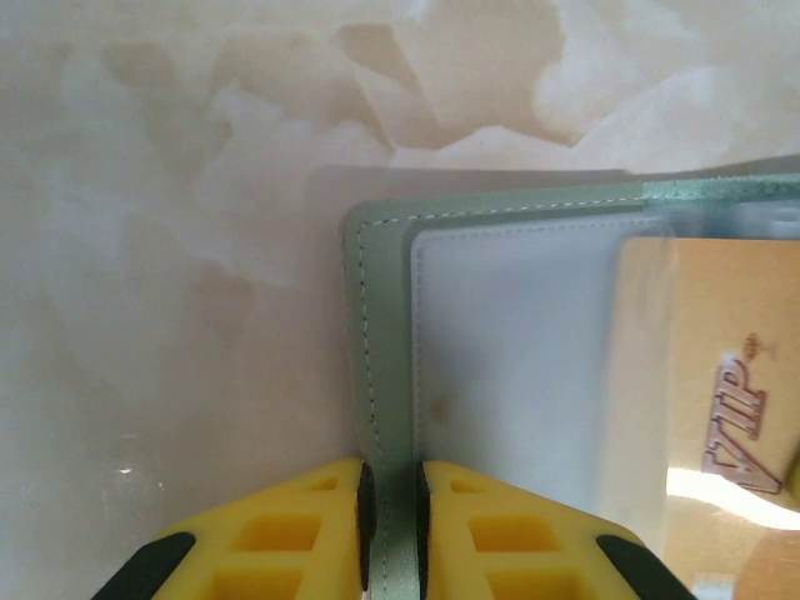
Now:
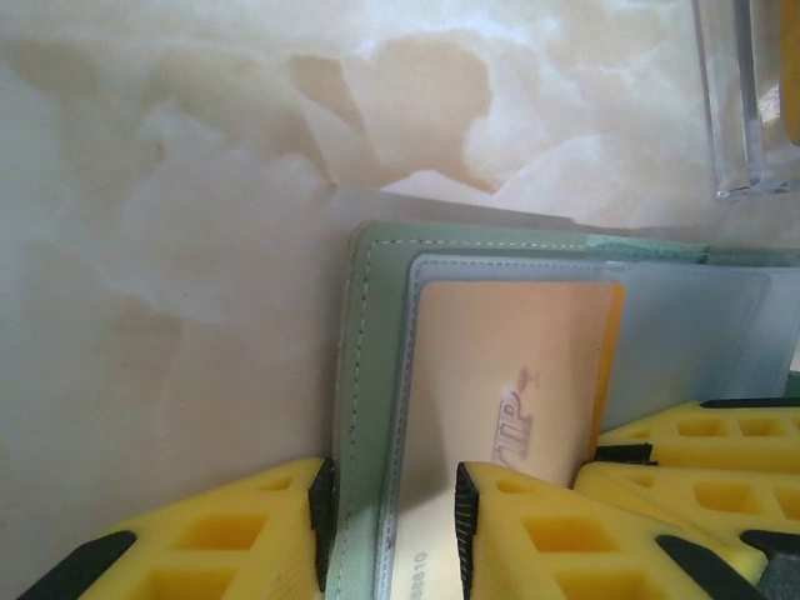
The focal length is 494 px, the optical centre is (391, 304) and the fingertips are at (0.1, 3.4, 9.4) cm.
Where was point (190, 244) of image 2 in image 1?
[257, 212]
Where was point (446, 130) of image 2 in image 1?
[512, 82]
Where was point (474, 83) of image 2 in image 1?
[542, 27]
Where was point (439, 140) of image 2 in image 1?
[504, 94]
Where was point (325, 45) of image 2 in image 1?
[375, 11]
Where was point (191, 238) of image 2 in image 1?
[258, 206]
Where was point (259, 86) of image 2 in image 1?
[313, 60]
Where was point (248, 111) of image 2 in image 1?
[303, 85]
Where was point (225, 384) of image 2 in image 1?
[295, 344]
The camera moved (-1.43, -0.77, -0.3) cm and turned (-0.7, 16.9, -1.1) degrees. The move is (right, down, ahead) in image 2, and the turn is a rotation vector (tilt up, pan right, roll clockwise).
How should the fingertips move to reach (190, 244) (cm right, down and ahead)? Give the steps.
Match in image 1: (257, 212)
Lens distortion: small
Corrected for the turn = (257, 212) rotated by (0.7, -16.9, 1.1) degrees = (83, 188)
Shift in x = 83 - 190 = -107 px
Pixels from centre = 83 - 391 = -308 px
Depth = (focal length * move right - pixels from centre * move ahead) / shift = (494 * (-1.43) - (-308) * (-0.3)) / (-107) = (-706.42 - 92.4) / (-107) = -798.82 / (-107) = 7.5 cm
Right of the camera = (x - centre x) * depth / focal length = (190 - 391) * 7.5 / 494 = -3.1 cm
Down from the camera = (y - centre y) * depth / focal length = (244 - 304) * 7.5 / 494 = -0.9 cm
From the fingertips = (right, down, depth) - fingertips = (-3.1, -0.9, 7.5) - (0.1, 3.4, 9.4) = (-3.2, -4.3, -1.9) cm
Between the fingers? no
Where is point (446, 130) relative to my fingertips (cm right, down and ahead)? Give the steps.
Match in image 1: (512, 82)
Lens distortion: small
Corrected for the turn = (512, 82) rotated by (0.7, -16.9, 1.1) degrees = (368, 82)
Shift in x = 368 - 446 = -78 px
Pixels from centre = 368 - 391 = -23 px
Depth = (focal length * move right - pixels from centre * move ahead) / shift = (494 * (-1.43) - (-23) * (-0.3)) / (-78) = (-706.42 - 6.9) / (-78) = -713.32 / (-78) = 9.1 cm
Right of the camera = (x - centre x) * depth / focal length = (446 - 391) * 9.1 / 494 = 1.0 cm
Down from the camera = (y - centre y) * depth / focal length = (130 - 304) * 9.1 / 494 = -3.2 cm
From the fingertips = (right, down, depth) - fingertips = (1.0, -3.2, 9.1) - (0.1, 3.4, 9.4) = (0.9, -6.6, -0.3) cm
Between the fingers? no
